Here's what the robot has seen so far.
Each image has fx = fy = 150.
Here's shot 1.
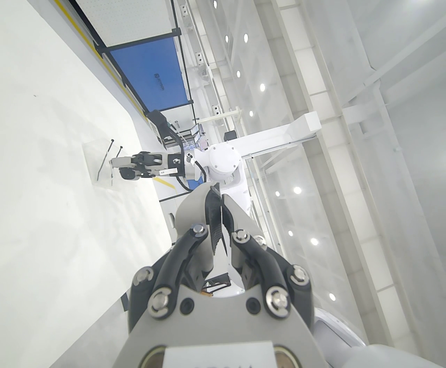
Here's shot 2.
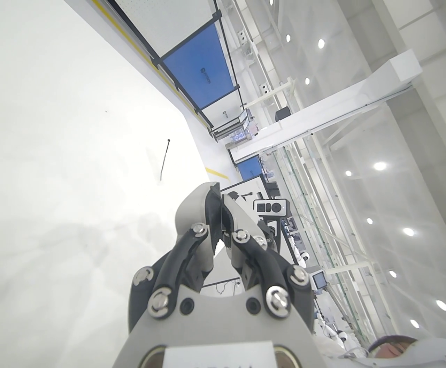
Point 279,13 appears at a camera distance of 3.6 m.
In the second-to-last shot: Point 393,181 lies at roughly 2.3 m from the camera.
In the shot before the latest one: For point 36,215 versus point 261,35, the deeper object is point 261,35.
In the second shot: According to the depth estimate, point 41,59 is 0.2 m from the camera.
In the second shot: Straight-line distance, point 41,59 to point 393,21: 3.7 m.
